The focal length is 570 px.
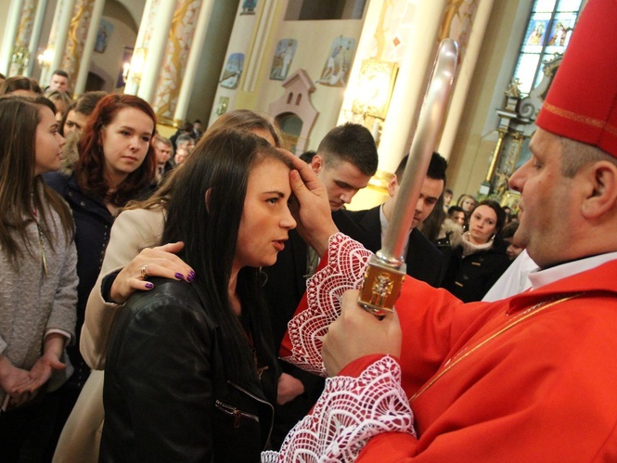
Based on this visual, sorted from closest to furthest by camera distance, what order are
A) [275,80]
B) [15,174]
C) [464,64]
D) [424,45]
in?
[15,174] < [424,45] < [464,64] < [275,80]

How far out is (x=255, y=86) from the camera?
1543cm

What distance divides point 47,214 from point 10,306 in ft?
1.38

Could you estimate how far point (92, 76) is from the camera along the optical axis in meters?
23.7

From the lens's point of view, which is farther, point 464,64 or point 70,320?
point 464,64

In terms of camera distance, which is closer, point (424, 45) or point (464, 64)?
point (424, 45)

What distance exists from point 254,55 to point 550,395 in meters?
15.4

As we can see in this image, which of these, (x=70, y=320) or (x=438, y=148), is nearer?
(x=70, y=320)

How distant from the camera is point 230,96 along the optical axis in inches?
617

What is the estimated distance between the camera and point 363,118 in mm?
8223

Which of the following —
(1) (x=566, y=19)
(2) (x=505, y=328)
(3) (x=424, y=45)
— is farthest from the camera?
(1) (x=566, y=19)

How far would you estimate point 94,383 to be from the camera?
1.85 meters

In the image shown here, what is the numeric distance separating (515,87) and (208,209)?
37.1ft

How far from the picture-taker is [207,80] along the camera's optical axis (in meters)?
17.3

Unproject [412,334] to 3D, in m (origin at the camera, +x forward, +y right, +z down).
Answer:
(1.54, 0.28, 0.28)

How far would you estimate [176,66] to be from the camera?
40.6 feet

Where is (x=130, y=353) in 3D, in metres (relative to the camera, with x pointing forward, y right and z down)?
(1.31, -0.41, 0.28)

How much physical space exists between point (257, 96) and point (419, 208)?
12724mm

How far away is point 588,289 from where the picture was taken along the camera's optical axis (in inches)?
40.1

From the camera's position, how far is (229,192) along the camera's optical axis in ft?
5.15

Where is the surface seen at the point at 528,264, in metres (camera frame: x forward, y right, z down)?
(3.14, 1.21, 0.18)

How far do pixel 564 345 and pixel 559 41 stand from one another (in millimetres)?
12476

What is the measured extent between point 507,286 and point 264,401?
7.57 ft
